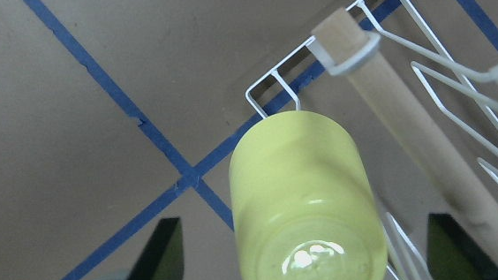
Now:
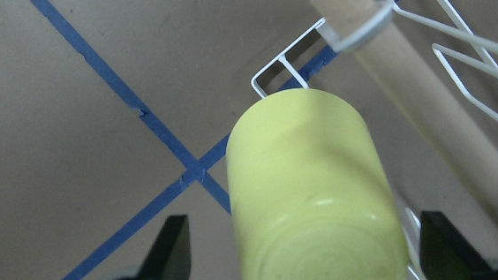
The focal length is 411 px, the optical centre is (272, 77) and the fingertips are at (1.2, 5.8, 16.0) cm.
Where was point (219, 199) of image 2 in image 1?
[212, 204]
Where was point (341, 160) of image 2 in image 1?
[330, 168]
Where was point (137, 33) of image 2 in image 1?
[138, 46]
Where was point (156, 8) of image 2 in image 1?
[157, 24]
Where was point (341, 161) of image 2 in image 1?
[330, 169]
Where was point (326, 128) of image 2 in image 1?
[318, 142]
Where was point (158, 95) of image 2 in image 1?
[157, 106]
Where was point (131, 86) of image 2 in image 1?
[131, 96]
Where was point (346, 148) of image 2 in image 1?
[335, 159]
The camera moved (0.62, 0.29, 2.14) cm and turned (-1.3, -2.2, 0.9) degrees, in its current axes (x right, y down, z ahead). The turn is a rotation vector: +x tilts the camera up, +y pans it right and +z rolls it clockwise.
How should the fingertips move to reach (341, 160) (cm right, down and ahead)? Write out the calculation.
In image 1: (330, 168)
Lens distortion: small
Corrected for the turn = (330, 168) rotated by (1.3, 2.2, -0.9) degrees = (347, 158)
Parallax in x = 347 - 341 = 6 px, too small to triangulate
Depth ≈ 15.2 cm
Right of the camera = (x - centre x) · depth / focal length = (341 - 272) · 15.2 / 411 = 2.6 cm
Down from the camera = (y - centre y) · depth / focal length = (160 - 77) · 15.2 / 411 = 3.1 cm
From the fingertips = (right, down, depth) - fingertips = (2.6, 3.1, 15.2) - (1.2, 5.8, 16.0) = (1.4, -2.7, -0.8) cm
If I closed now, would that point be between the fingertips? no
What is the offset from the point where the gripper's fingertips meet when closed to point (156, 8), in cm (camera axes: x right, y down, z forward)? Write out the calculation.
In image 1: (157, 24)
Lens distortion: small
Corrected for the turn = (157, 24) rotated by (1.3, 2.2, -0.9) degrees = (173, 17)
Parallax in x = 173 - 156 = 17 px
Pixels from centre = 173 - 272 = -99 px
Depth = (focal length · move right - pixels from centre · move ahead) / parallax = (411 · 0.62 - (-99) · 2.14) / 17 = (254.82 - (-211.86)) / 17 = 466.68 / 17 = 27.5 cm
Right of the camera = (x - centre x) · depth / focal length = (156 - 272) · 27.5 / 411 = -7.8 cm
Down from the camera = (y - centre y) · depth / focal length = (8 - 77) · 27.5 / 411 = -4.6 cm
From the fingertips = (right, down, depth) - fingertips = (-7.8, -4.6, 27.5) - (1.2, 5.8, 16.0) = (-9.0, -10.4, 11.5) cm
If I closed now, would that point be between the fingertips? no
